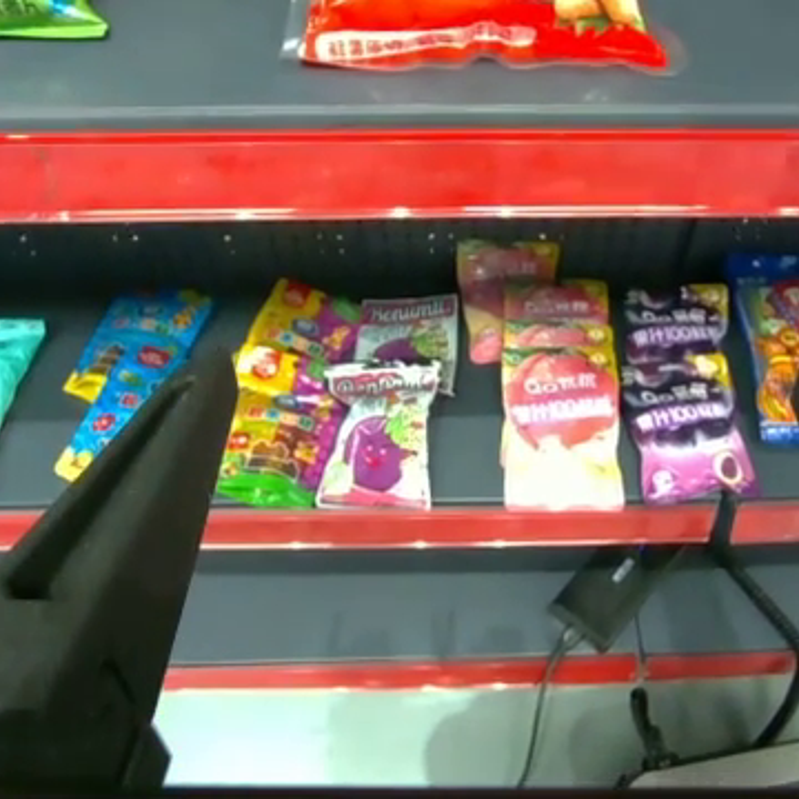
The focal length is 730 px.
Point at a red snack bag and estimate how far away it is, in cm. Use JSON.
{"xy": [369, 34], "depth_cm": 34.7}
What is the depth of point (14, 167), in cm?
33.2
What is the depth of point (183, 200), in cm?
34.0
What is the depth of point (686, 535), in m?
0.702
